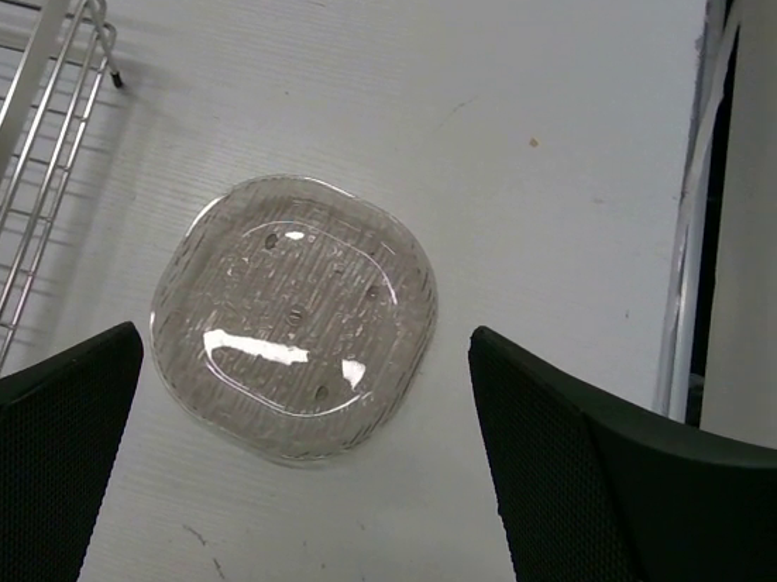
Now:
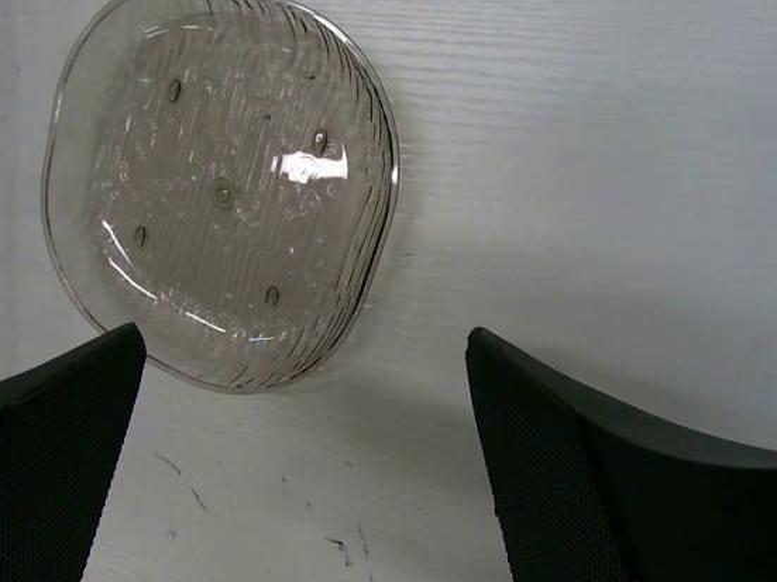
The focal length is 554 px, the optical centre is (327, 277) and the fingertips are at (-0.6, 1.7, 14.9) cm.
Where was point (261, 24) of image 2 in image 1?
[345, 214]
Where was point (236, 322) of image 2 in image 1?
[288, 409]
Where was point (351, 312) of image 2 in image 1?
[386, 413]
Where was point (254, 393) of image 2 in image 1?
[292, 468]
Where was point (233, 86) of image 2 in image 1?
[314, 247]
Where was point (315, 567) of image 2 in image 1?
out of view
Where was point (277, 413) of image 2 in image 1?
[309, 486]
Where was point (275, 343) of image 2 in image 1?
[318, 428]
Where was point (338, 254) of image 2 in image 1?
[379, 369]
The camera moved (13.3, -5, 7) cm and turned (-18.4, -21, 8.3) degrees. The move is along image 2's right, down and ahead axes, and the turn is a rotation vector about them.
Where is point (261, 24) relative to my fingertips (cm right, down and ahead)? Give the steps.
In image 1: (345, 214)
Lens distortion: small
Without the rotation = (345, 214) rotated by (18.4, 21, -8.3) degrees = (549, -15)
Disparity in x = 549 − 261 = 288 px
Pixels from centre = 549 − 327 = 222 px
Depth = (focal length × move right − pixels from centre × move ahead) ÷ disparity = (554 × 13.3 − 222 × 7) ÷ 288 = (7368.2 − 1554) ÷ 288 = 5814.2 ÷ 288 = 20.2 cm
Right of the camera = (x − centre x) × depth ÷ focal length = (261 − 327) × 20.2 ÷ 554 = -2.4 cm
Down from the camera = (y − centre y) × depth ÷ focal length = (24 − 277) × 20.2 ÷ 554 = -9.2 cm
Offset = (right, down, depth) − fingertips = (-2.4, -9.2, 20.2) − (-0.6, 1.7, 14.9) = (-1.8, -10.9, 5.3) cm
Would the fingertips close on that exact spot? no
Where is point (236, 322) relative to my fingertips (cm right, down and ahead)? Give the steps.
In image 1: (288, 409)
Lens distortion: small
Without the rotation = (288, 409) rotated by (18.4, 21, -8.3) degrees = (503, 218)
Disparity in x = 503 − 236 = 267 px
Pixels from centre = 503 − 327 = 176 px
Depth = (focal length × move right − pixels from centre × move ahead) ÷ disparity = (554 × 13.3 − 176 × 7) ÷ 267 = (7368.2 − 1232) ÷ 267 = 6136.2 ÷ 267 = 23.0 cm
Right of the camera = (x − centre x) × depth ÷ focal length = (236 − 327) × 23.0 ÷ 554 = -3.8 cm
Down from the camera = (y − centre y) × depth ÷ focal length = (322 − 277) × 23.0 ÷ 554 = 1.9 cm
Offset = (right, down, depth) − fingertips = (-3.8, 1.9, 23.0) − (-0.6, 1.7, 14.9) = (-3.2, 0.2, 8.1) cm
Would the fingertips close on that exact spot? no
